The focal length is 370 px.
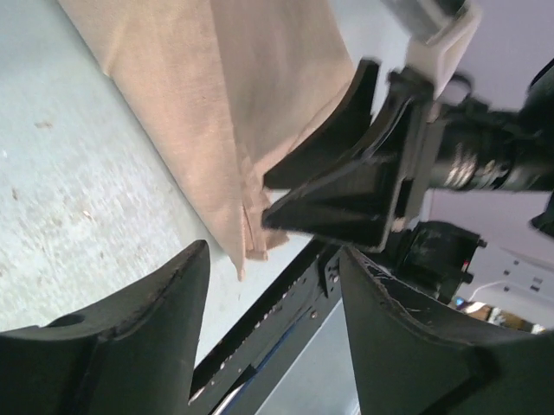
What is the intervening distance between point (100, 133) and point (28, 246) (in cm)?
7.2

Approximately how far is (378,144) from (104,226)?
0.170 metres

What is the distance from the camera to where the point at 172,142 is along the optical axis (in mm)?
226

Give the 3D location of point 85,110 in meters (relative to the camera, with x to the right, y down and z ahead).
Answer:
(-0.103, -0.052, 0.199)

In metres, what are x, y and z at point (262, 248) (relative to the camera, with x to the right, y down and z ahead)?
(-0.012, 0.035, 0.320)

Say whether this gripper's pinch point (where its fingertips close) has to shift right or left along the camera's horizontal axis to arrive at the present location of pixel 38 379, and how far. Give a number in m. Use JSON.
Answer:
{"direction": "left", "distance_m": 0.030}

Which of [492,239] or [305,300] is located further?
[492,239]

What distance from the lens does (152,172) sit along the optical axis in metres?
0.243

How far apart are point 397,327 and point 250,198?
236 mm

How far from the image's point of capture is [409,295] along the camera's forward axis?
93 mm

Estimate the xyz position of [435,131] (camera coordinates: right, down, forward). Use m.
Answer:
(0.091, -0.043, 0.211)

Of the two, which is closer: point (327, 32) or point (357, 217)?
point (357, 217)

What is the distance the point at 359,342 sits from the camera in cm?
11.3

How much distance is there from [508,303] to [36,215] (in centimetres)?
43.8

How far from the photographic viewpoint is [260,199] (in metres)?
0.318

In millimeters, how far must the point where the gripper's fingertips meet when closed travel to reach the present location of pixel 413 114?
109

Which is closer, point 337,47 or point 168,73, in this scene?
point 168,73

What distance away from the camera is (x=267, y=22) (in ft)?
0.931

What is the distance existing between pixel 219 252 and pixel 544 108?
246 mm

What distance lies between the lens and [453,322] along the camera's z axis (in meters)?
0.074

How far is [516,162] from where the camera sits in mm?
229

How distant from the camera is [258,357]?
41.3 cm

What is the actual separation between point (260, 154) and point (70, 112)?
0.514 ft

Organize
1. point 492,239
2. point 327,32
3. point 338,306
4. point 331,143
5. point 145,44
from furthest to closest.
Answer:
point 492,239, point 338,306, point 327,32, point 331,143, point 145,44

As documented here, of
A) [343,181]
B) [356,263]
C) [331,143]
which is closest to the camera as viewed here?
[356,263]

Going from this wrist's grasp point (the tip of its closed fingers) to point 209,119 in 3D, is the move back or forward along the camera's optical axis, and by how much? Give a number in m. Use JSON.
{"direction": "forward", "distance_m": 0.078}

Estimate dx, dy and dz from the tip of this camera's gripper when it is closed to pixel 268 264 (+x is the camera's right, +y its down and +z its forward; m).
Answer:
(-0.008, 0.039, 0.231)
